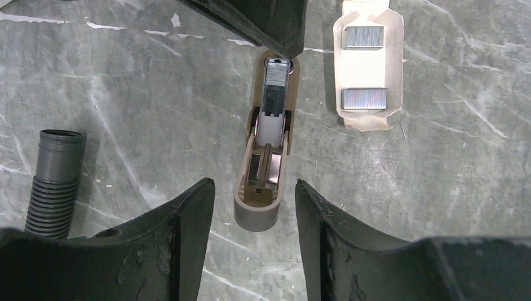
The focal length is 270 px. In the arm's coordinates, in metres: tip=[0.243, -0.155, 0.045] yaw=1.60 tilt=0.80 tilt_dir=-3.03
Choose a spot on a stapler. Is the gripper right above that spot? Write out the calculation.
Stapler: pixel (258, 186)
Going straight down, the gripper lands at: (253, 183)
Error right in the image ≈ 0.005 m
Error up in the image ≈ 0.004 m
Image right, in the arm's axes = (cos(yaw), sin(yaw)) = (cos(1.60), sin(1.60)) = (-0.029, 1.000)
Image up, in the arm's axes = (-sin(yaw), cos(yaw)) = (-1.000, -0.029)
Move = error right × image right + error up × image up = 0.005 × (-0.029, 1.000) + 0.004 × (-1.000, -0.029) = (-0.004, 0.005) m
Goal = tip + move = (0.243, -0.155) + (-0.004, 0.005) = (0.239, -0.150) m
Distance to move = √((-0.004)² + 0.005²) = 0.006 m
Lined up (within 0.02 m)? 0.006 < 0.02, so yes
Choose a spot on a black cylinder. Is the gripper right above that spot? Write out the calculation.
Black cylinder: pixel (61, 144)
Going straight down, the gripper lands at: (253, 183)
Error right in the image ≈ -0.125 m
Error up in the image ≈ 0.020 m
Image right, in the arm's axes = (cos(yaw), sin(yaw)) = (cos(1.60), sin(1.60)) = (-0.029, 1.000)
Image up, in the arm's axes = (-sin(yaw), cos(yaw)) = (-1.000, -0.029)
Move = error right × image right + error up × image up = -0.125 × (-0.029, 1.000) + 0.020 × (-1.000, -0.029) = (-0.016, -0.126) m
Goal = tip + move = (0.243, -0.155) + (-0.016, -0.126) = (0.227, -0.281) m
Distance to move = √((-0.016)² + (-0.126)²) = 0.127 m
Lined up (within 0.02 m)? 0.127 ≥ 0.02, so no
